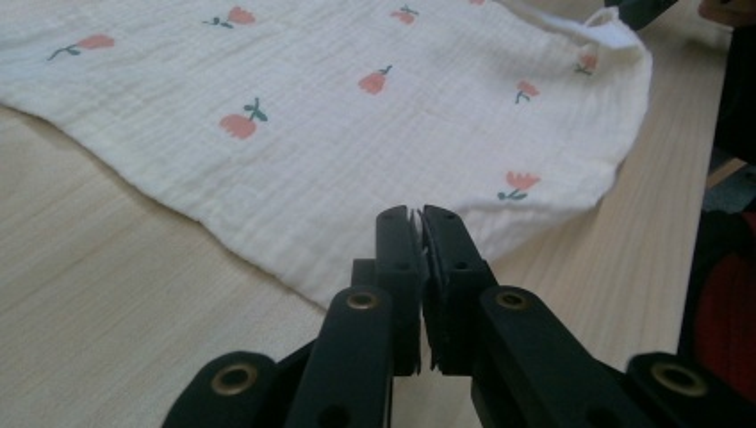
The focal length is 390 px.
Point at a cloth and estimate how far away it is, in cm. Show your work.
Pixel: (295, 115)
Edges: (93, 152), (626, 152)
Size in the image = 626 - 93 = 533 px
True size ≈ 25.3 cm
Depth = focal length * true size / size in the image = 390 * 25.3 / 533 = 18.5 cm
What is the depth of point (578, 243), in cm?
17.9
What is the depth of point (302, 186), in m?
0.17
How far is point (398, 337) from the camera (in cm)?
7.8
